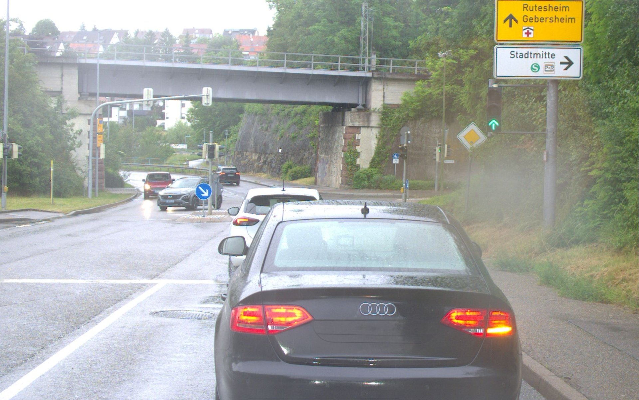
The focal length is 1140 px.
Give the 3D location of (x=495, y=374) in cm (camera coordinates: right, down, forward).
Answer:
(90, 90, 578)

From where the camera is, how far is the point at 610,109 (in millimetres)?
22122

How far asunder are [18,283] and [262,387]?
464 inches

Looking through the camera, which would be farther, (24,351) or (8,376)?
(24,351)

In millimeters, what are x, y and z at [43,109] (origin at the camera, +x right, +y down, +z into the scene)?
(-15698, -4926, 65371)

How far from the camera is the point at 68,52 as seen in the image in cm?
7498

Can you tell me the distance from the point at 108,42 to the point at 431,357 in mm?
72151

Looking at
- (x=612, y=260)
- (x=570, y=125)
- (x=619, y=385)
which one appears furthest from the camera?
(x=570, y=125)

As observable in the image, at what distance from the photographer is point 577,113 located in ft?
76.0

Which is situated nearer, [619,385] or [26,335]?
[619,385]

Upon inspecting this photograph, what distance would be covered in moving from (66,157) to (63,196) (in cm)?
1017

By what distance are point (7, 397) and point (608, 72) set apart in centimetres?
1830

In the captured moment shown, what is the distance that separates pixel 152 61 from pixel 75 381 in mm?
69158

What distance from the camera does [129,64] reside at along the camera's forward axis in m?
77.1

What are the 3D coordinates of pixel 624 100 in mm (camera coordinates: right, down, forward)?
(5509, -1693, 20449)

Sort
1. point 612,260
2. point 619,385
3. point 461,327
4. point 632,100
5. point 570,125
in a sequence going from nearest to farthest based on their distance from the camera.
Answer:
point 461,327, point 619,385, point 612,260, point 632,100, point 570,125

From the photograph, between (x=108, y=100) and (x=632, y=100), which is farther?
(x=108, y=100)

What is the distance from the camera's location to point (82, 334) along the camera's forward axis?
1122 cm

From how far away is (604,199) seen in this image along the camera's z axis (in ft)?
68.0

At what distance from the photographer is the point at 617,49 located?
23511 millimetres

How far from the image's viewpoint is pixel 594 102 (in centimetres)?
2271

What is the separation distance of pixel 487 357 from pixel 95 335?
245 inches

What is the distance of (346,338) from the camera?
5.86 meters
